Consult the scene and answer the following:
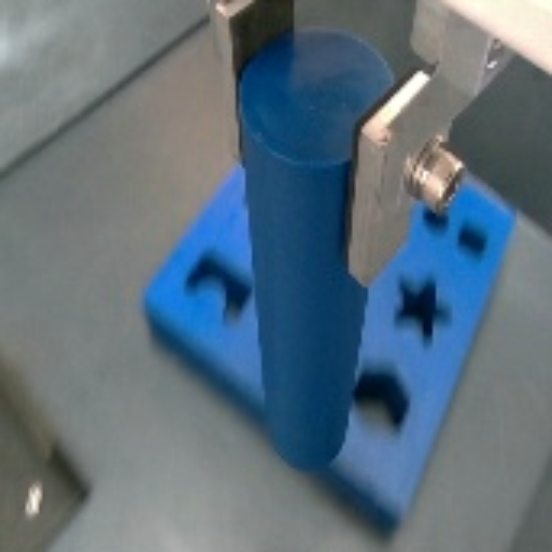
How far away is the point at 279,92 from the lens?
0.420 feet

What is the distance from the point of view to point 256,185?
128mm

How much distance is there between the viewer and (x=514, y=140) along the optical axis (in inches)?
18.54

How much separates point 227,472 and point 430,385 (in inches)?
6.32

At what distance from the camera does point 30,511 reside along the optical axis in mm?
368

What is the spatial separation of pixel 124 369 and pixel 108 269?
0.082 metres

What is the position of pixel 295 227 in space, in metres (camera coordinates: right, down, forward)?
(0.005, -0.009, 0.127)

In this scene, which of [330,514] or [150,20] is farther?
[150,20]

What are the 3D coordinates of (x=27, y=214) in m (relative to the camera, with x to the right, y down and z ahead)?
(-0.243, -0.045, 0.498)

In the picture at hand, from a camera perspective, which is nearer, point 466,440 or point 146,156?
point 466,440

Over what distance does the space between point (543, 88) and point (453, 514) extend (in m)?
0.287

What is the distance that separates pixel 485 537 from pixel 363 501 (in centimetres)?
9.7

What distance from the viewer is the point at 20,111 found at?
0.523 metres

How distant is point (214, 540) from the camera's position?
365mm

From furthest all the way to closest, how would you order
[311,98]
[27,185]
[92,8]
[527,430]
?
[92,8], [27,185], [527,430], [311,98]

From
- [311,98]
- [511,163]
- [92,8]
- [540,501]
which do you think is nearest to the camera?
[311,98]

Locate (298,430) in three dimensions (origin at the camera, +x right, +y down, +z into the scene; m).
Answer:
(0.009, 0.045, 0.193)

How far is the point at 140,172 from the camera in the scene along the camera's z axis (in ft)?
1.704

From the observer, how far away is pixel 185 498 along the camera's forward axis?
0.378 m

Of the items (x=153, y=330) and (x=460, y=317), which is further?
(x=153, y=330)

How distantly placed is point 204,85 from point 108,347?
25.9cm

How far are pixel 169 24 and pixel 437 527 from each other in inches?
19.53

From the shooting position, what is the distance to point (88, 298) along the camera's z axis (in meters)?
0.455
